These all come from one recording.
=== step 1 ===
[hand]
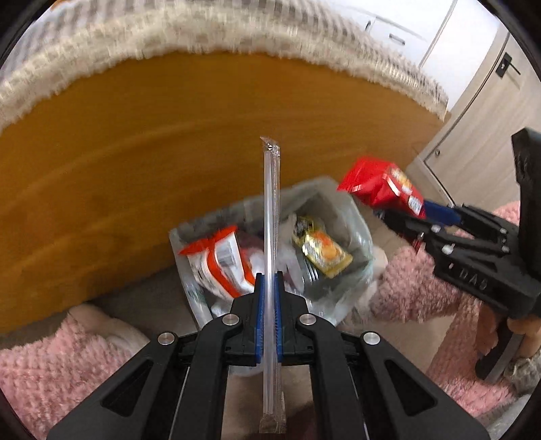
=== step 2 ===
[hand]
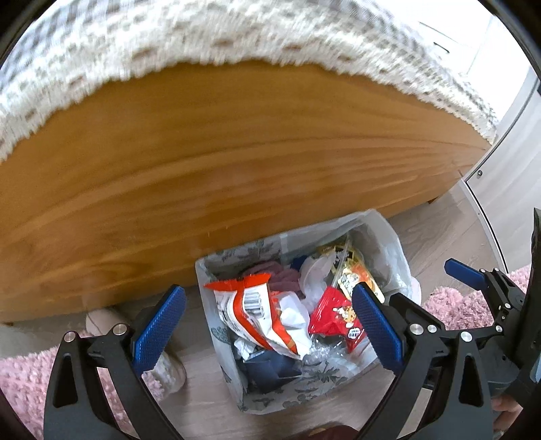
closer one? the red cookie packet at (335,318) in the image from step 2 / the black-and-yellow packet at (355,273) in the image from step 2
red cookie packet
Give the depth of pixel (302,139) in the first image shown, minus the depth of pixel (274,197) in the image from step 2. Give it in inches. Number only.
2.3
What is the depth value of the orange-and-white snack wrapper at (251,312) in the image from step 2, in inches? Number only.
6.8
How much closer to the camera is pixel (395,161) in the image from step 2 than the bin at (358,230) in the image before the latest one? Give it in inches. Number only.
4.3
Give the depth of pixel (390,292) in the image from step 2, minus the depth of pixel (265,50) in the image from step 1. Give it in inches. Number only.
5.8
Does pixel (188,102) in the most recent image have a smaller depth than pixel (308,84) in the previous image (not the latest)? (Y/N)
Y.
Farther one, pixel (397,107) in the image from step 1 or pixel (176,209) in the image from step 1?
pixel (397,107) in the image from step 1
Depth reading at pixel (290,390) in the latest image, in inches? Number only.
7.8
